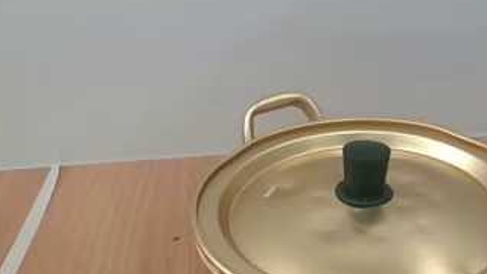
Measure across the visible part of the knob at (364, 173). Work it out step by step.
Actual span ≈ 3.2 cm
Edges: (364, 140), (364, 209)
Span in the image = 209 - 140 = 69 px
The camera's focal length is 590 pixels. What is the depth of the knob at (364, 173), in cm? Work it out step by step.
Distance from the camera = focal length * actual span / span in the image = 590 * 3.2 / 69 = 27.4 cm
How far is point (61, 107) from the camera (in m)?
0.463
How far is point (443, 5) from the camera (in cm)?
44.7
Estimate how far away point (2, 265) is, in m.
0.376
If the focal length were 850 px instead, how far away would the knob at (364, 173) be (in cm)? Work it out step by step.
Distance from the camera = focal length * actual span / span in the image = 850 * 3.2 / 69 = 39.4 cm
